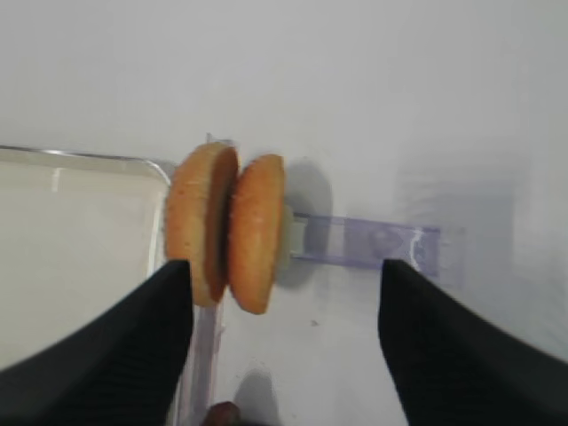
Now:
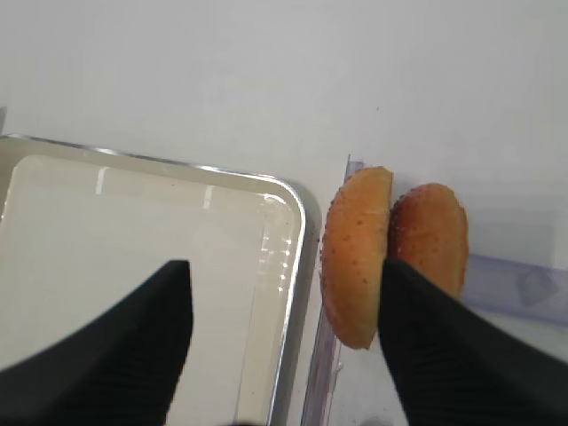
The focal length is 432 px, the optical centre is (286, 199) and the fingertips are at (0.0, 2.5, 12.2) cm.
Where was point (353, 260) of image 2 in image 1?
[177, 226]
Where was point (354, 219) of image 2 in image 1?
[177, 190]
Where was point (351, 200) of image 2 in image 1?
[180, 173]
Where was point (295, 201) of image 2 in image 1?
[165, 180]
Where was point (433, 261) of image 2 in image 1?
[253, 222]
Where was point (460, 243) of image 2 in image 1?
[276, 205]
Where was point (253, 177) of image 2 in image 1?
[123, 159]
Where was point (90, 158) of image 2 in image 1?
out of view
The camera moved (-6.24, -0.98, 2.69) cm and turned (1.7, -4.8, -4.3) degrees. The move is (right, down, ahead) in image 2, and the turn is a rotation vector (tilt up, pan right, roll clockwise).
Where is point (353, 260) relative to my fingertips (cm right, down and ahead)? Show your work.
In image 1: (177, 226)
Lens distortion: small
With the camera's turn undone = (177, 226) rotated by (-1.7, 4.8, 4.3) degrees = (212, 232)
Parallax in x = 212 − 353 = -141 px
Pixels from centre = 212 − 286 = -74 px
Depth = (focal length × move right − pixels from centre × move ahead) / parallax = (432 × (-6.24) − (-74) × 2.69) / (-141) = (-2695.68 − (-199.06)) / (-141) = -2496.62 / (-141) = 17.7 cm
Right of the camera = (x − centre x) × depth / focal length = (353 − 286) × 17.7 / 432 = 2.7 cm
Down from the camera = (y − centre y) × depth / focal length = (260 − 199) × 17.7 / 432 = 2.5 cm
Offset = (right, down, depth) − fingertips = (2.7, 2.5, 17.7) − (0.0, 2.5, 12.2) = (2.7, 0.0, 5.5) cm
Is that point where the fingertips would close? no
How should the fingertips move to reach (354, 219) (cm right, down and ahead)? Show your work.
In image 1: (177, 190)
Lens distortion: small
With the camera's turn undone = (177, 190) rotated by (-1.7, 4.8, 4.3) degrees = (215, 196)
Parallax in x = 215 − 354 = -139 px
Pixels from centre = 215 − 286 = -71 px
Depth = (focal length × move right − pixels from centre × move ahead) / parallax = (432 × (-6.24) − (-71) × 2.69) / (-139) = (-2695.68 − (-190.99)) / (-139) = -2504.69 / (-139) = 18.0 cm
Right of the camera = (x − centre x) × depth / focal length = (354 − 286) × 18.0 / 432 = 2.8 cm
Down from the camera = (y − centre y) × depth / focal length = (219 − 199) × 18.0 / 432 = 0.8 cm
Offset = (right, down, depth) − fingertips = (2.8, 0.8, 18.0) − (0.0, 2.5, 12.2) = (2.8, -1.7, 5.8) cm
Is that point where the fingertips would close? no
